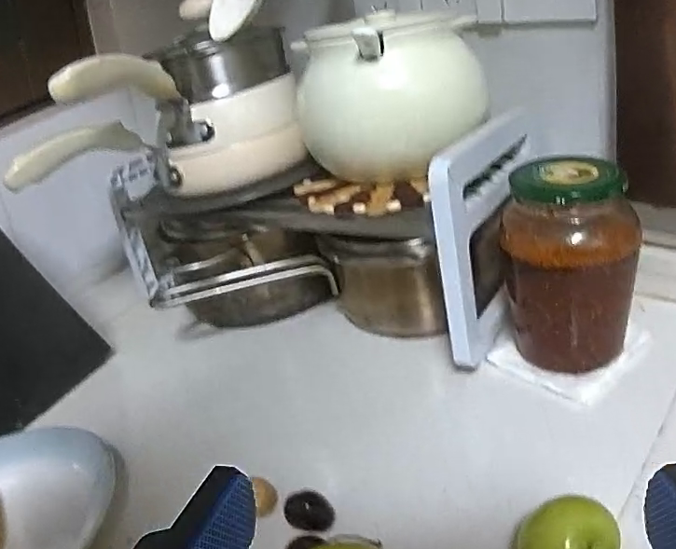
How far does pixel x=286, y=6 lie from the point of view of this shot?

Looks like 60.9 centimeters.

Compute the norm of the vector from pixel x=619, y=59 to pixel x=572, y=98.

About 7.2 centimeters apart.

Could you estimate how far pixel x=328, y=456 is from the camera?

Its depth is about 38.2 centimeters.

